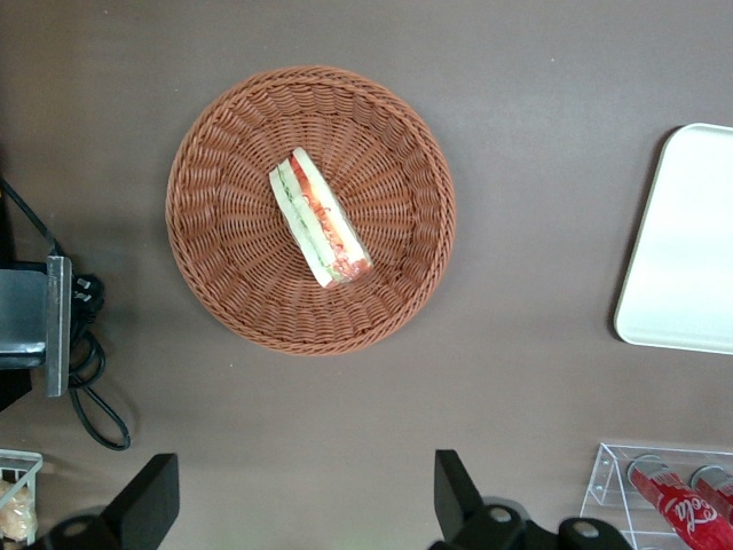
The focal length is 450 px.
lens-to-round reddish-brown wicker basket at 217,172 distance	472mm
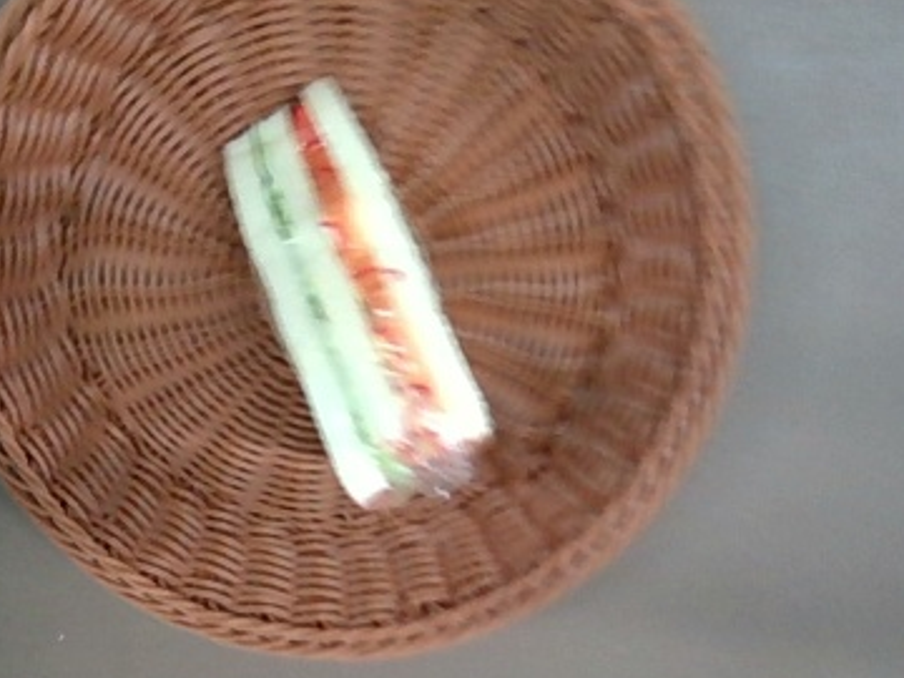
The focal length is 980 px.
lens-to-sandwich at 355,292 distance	312mm
